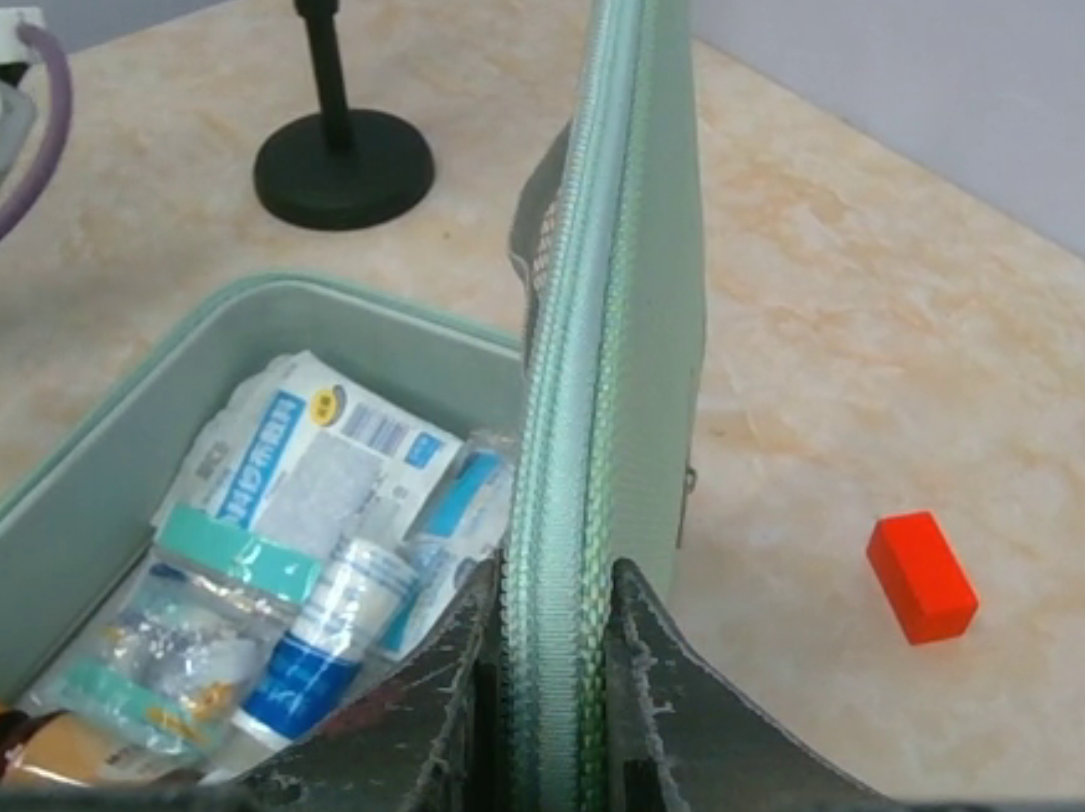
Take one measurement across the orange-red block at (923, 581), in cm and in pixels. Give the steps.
Physical size: about 5.6 cm
Endpoints: (891, 517), (951, 637)
Size in the image = sqrt((951 - 891)^2 + (637 - 517)^2) = 134 px
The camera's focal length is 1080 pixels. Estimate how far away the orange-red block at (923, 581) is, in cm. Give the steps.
Distance = focal length * physical size / size in the image = 1080 * 5.6 / 134 = 45.1 cm
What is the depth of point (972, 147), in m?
0.66
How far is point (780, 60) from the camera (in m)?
0.74
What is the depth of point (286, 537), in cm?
44.2
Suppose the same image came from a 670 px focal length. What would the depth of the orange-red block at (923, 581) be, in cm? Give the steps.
Distance = focal length * physical size / size in the image = 670 * 5.6 / 134 = 28.0 cm
